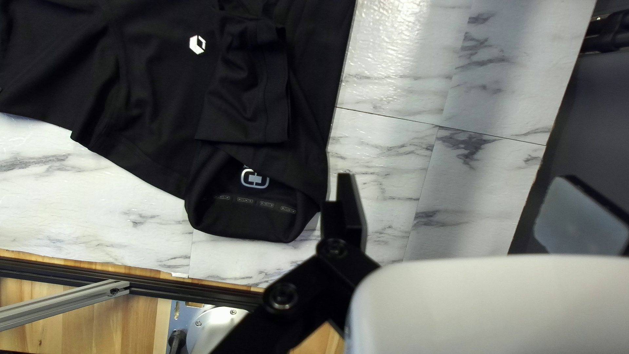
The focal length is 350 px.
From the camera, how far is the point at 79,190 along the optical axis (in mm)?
464

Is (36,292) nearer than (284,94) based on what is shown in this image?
No

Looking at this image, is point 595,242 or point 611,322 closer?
point 611,322

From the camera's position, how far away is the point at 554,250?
0.137 m

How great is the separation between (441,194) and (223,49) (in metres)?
0.350

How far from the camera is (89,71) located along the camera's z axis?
0.427 meters

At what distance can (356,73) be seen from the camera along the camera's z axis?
17.45 inches

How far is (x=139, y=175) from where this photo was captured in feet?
1.499

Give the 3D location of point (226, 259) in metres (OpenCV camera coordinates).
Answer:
(-0.117, 0.117, 0.501)

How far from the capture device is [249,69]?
1.376 ft

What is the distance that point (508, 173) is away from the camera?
487 mm

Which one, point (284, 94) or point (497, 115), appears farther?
point (497, 115)

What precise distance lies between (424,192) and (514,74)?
0.191m

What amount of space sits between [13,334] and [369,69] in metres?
0.645

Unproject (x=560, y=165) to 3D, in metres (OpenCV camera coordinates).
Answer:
(0.353, -0.019, 0.482)

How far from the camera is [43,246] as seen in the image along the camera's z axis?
0.482 meters

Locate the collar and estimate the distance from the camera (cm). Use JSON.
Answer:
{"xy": [252, 219], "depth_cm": 47.2}

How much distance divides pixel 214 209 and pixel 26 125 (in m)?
0.258
